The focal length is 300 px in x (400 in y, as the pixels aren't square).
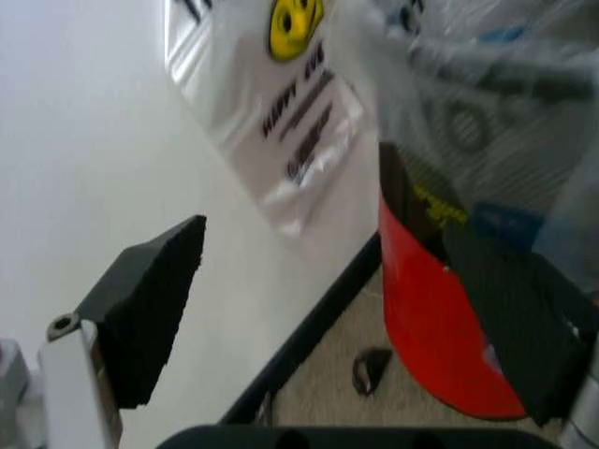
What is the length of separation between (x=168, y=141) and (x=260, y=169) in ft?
0.388

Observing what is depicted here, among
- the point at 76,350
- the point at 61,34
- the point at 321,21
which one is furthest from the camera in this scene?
the point at 321,21

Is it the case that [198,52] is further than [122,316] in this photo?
Yes

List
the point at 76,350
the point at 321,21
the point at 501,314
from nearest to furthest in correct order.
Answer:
the point at 76,350
the point at 501,314
the point at 321,21

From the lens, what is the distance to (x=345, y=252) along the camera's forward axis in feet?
1.779

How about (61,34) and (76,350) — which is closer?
(76,350)

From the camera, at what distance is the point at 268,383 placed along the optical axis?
0.514m

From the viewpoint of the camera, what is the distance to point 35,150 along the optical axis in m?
0.296

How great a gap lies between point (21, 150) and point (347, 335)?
0.477 meters

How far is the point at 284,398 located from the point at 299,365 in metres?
0.048

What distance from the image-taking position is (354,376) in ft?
1.588

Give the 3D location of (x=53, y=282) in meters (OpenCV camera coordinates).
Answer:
(-0.271, 0.045, 0.329)

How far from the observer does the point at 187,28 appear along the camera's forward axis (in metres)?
0.324

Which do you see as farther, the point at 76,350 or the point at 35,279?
the point at 35,279

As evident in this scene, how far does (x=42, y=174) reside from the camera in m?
0.303

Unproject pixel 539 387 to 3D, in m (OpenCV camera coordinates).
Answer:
(0.062, 0.031, 0.077)

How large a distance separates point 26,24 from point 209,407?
418mm

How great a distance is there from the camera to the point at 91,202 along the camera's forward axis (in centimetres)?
33.0

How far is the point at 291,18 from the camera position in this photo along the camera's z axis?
37.6 centimetres

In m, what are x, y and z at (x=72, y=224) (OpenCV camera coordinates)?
(-0.248, -0.003, 0.326)

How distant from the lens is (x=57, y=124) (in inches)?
11.81

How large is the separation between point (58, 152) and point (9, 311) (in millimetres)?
137

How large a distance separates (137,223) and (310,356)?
0.333m
